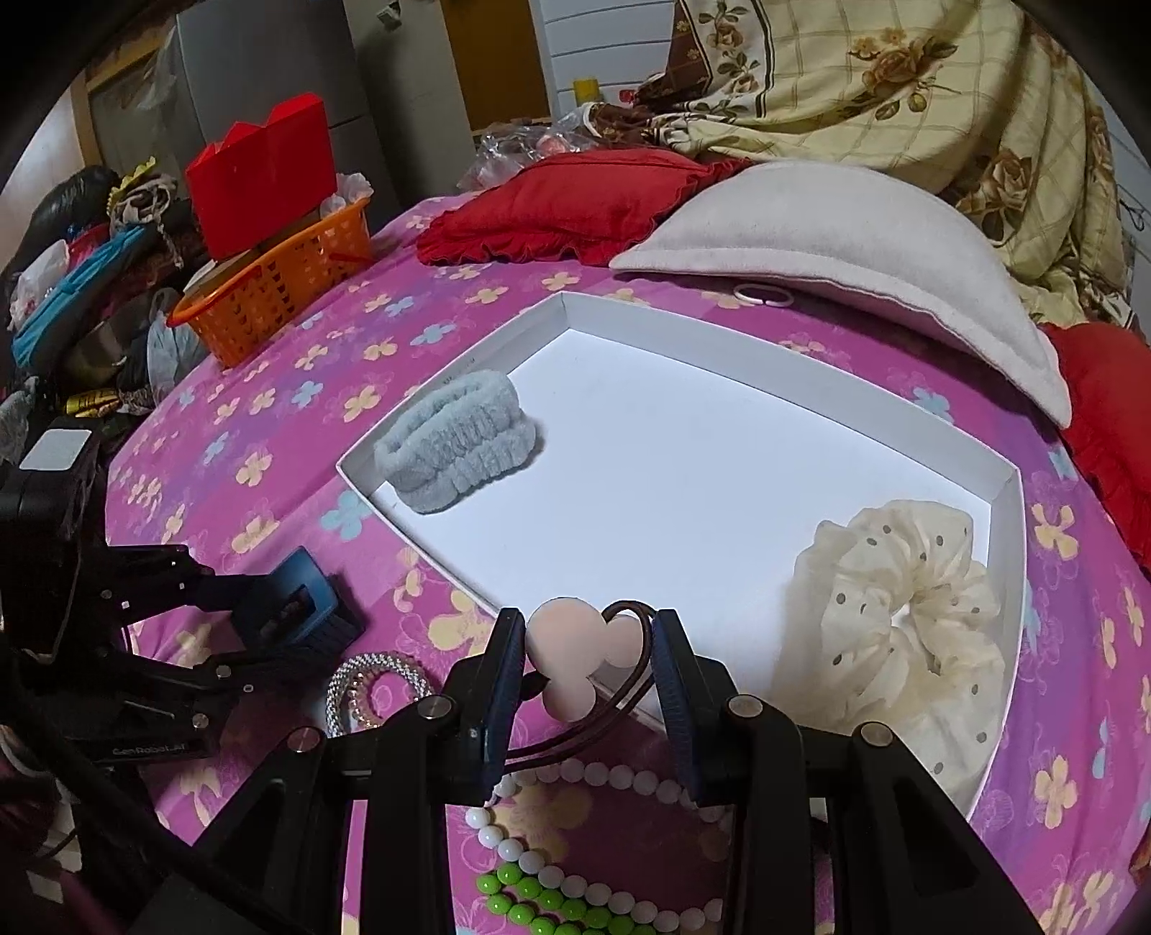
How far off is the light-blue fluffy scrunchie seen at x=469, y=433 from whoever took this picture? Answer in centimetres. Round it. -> 21 cm or so.
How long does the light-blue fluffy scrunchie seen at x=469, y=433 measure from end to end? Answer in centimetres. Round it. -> It's about 8 cm long.
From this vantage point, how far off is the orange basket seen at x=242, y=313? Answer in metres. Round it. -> About 0.39 m from the camera.
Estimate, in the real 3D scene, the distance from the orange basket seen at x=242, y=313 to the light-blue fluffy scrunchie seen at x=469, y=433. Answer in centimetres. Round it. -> ~45 cm
